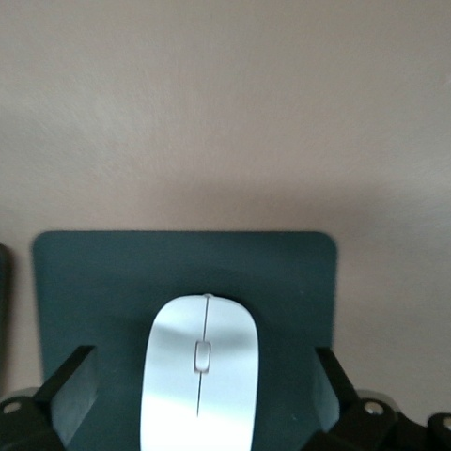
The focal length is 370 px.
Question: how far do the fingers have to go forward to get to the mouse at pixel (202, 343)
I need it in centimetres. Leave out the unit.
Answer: 2.2

